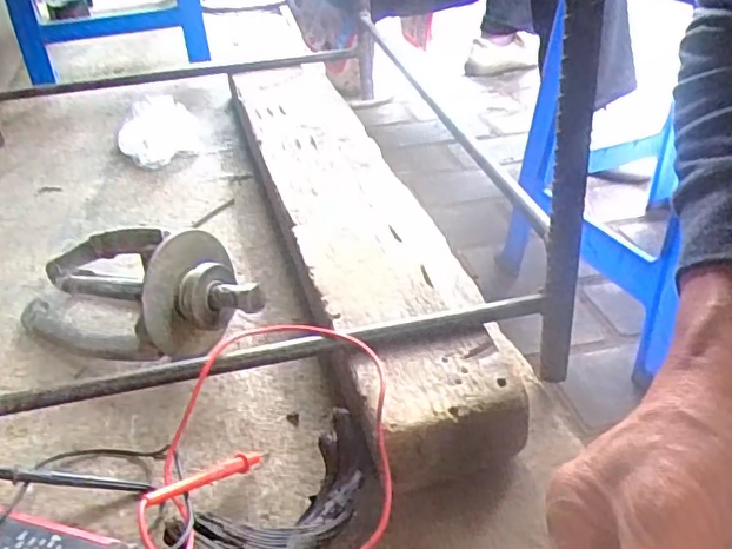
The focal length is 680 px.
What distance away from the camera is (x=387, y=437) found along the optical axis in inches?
14.82

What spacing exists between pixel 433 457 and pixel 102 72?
1126 millimetres

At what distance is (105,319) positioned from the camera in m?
0.590

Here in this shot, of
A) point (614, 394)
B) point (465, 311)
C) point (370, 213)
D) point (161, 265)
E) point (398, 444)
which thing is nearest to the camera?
point (398, 444)

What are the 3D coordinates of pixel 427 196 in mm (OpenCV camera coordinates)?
(107, -135, 1165)

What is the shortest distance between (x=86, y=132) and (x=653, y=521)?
94.8cm

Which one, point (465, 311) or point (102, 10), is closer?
point (465, 311)

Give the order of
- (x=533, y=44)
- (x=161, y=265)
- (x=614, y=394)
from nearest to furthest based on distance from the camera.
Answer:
(x=161, y=265), (x=614, y=394), (x=533, y=44)

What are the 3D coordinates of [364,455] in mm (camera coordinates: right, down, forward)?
(-1, 108, 404)

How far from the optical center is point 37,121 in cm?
103.5

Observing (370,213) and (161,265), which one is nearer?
(161,265)

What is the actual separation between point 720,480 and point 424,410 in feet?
0.550

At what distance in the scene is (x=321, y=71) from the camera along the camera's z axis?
103.3 centimetres

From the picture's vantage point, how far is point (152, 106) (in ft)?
2.988

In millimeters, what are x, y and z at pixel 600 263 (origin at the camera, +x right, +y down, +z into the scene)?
(256, -12, 738)

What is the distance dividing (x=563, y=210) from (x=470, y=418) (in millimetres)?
137

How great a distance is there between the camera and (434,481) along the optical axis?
40.8 cm

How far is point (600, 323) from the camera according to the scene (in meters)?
0.838

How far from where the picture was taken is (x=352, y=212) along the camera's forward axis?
0.588m

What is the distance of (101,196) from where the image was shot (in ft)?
2.618

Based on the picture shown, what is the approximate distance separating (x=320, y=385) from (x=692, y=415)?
0.913ft

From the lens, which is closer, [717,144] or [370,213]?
[717,144]

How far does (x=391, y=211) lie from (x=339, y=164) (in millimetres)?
107
